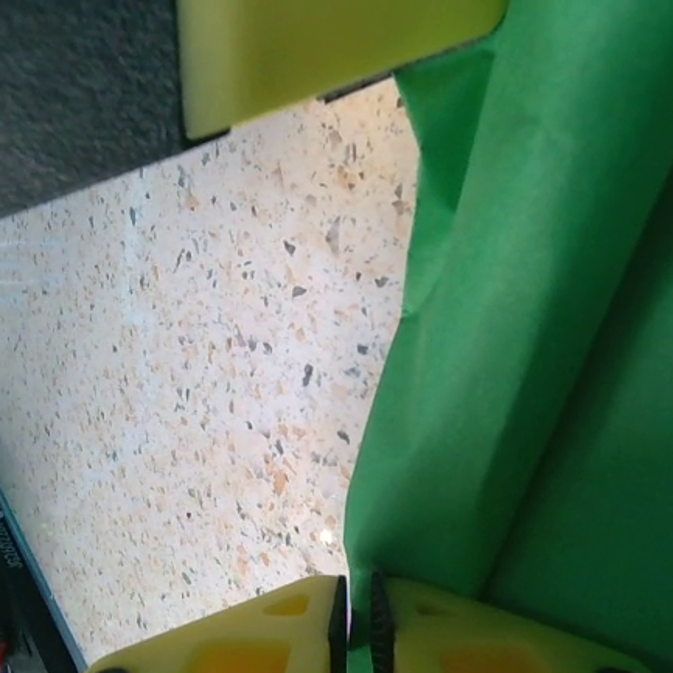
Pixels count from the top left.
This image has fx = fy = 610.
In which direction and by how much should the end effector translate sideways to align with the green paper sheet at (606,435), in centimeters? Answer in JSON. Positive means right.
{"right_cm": 2.6}
